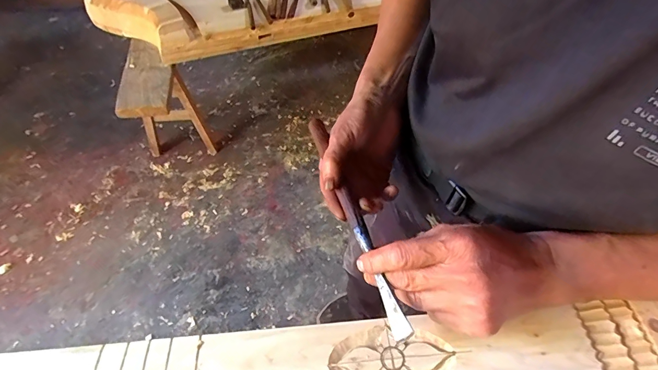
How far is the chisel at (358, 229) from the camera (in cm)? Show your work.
Endpoints: (310, 121), (406, 339)
Physical size ~ 23.2 cm
Size in pixels = sqrt((406 - 310)**2 + (339 - 121)**2) = 238 px
Focal length ~ 370 px
Depth = focal length * physical size / size in pixels = 370 * 23.2 / 238 = 36.1 cm
